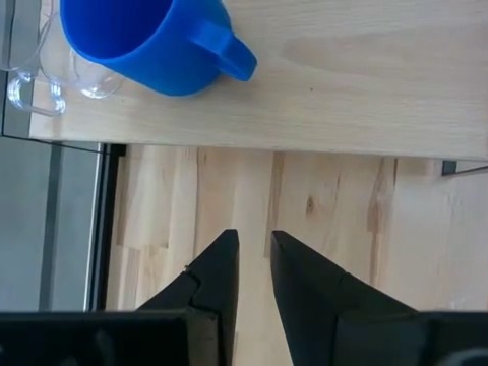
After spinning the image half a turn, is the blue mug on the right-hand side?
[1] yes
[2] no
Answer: [1]
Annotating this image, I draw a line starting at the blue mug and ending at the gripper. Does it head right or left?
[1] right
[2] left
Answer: [1]
